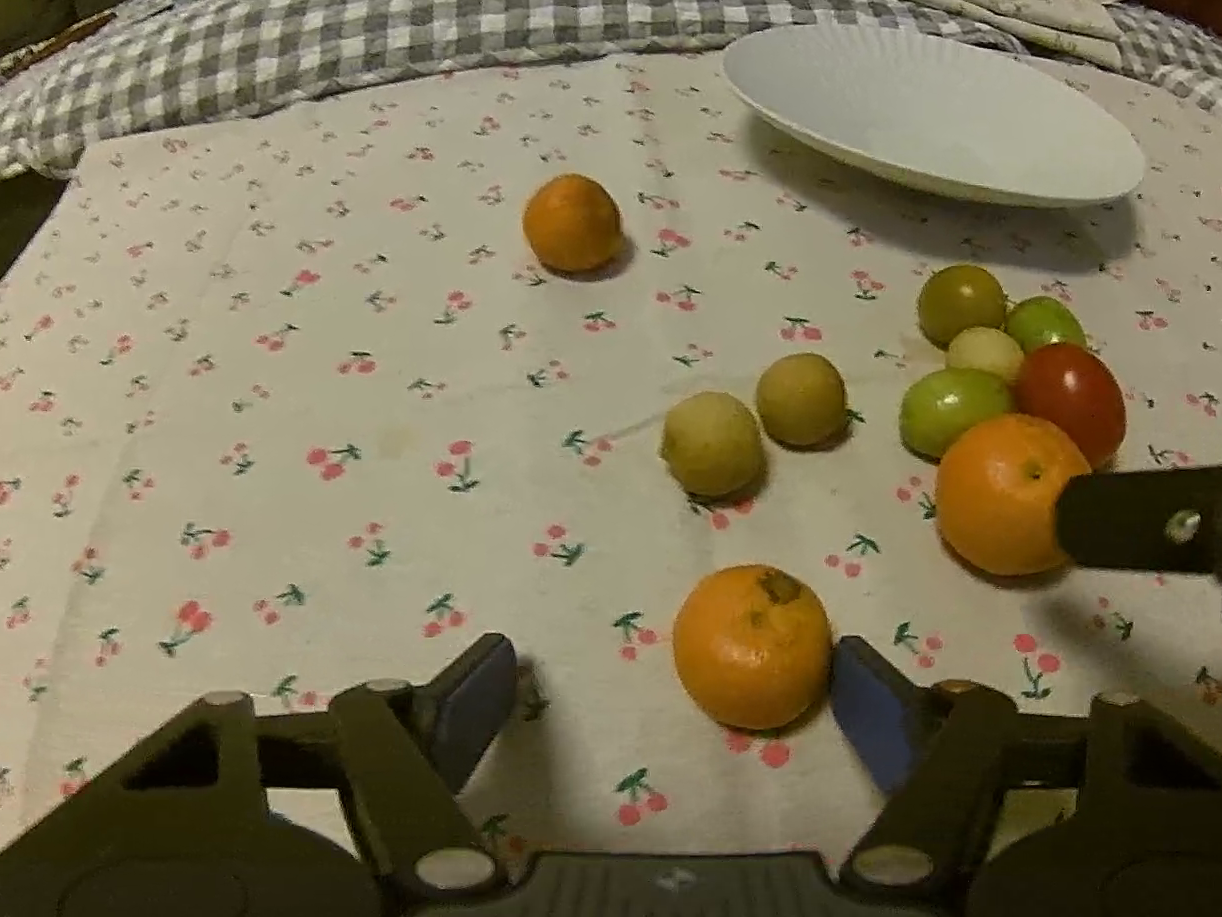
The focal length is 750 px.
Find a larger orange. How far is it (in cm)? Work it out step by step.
Location: (752, 639)
Opposite edges: (752, 565), (752, 730)
Size in pixels = 730 - 565 = 165 px
Actual size ≈ 3.6 cm
Depth = focal length × actual size / size in pixels = 750 × 3.6 / 165 = 16.4 cm
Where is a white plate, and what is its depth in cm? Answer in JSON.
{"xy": [941, 115], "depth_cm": 36.3}
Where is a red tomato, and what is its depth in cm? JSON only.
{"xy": [1063, 386], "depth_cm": 19.1}
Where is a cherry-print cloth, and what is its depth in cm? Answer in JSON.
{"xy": [280, 422], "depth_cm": 22.1}
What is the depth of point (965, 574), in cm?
18.5
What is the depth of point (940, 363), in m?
0.241
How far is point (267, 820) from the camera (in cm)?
6.1
